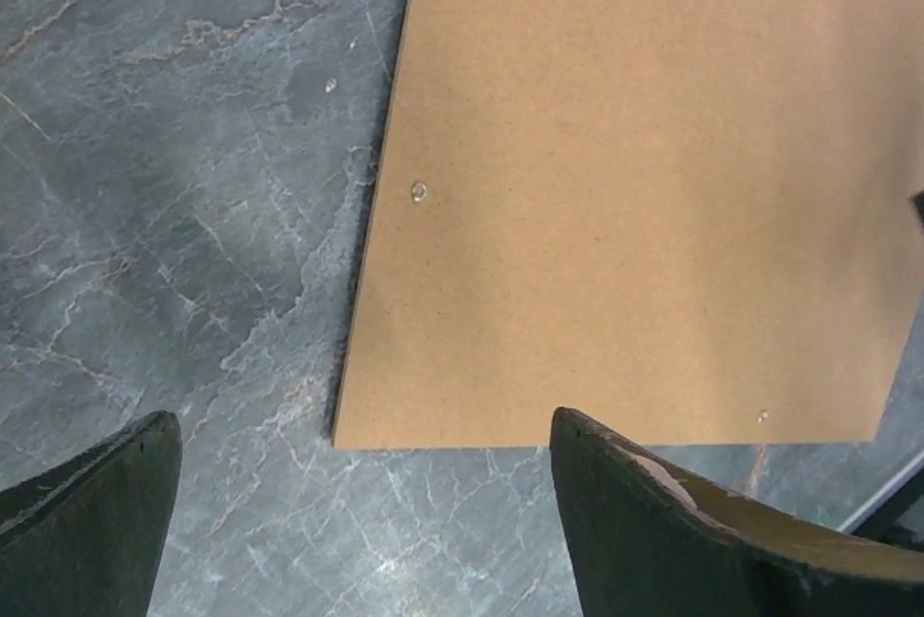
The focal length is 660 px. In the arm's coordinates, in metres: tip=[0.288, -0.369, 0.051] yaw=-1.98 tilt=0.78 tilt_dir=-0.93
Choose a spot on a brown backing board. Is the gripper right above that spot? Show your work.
Brown backing board: pixel (672, 137)
Spot straight below the gripper: (301, 383)
Offset right in the image ≈ 0.133 m
Offset up in the image ≈ 0.070 m
Image right, in the arm's axes = (cos(yaw), sin(yaw)) = (cos(-1.98), sin(-1.98)) = (-0.398, -0.917)
Image up, in the arm's axes = (-sin(yaw), cos(yaw)) = (0.917, -0.398)
Move = offset right × image right + offset up × image up = 0.133 × (-0.398, -0.917) + 0.070 × (0.917, -0.398) = (0.011, -0.150) m
Goal = tip + move = (0.288, -0.369) + (0.011, -0.150) = (0.299, -0.519) m
Distance to move = √(0.011² + (-0.150)²) = 0.150 m
Lined up (within 0.02 m)? 0.150 ≥ 0.02, so no
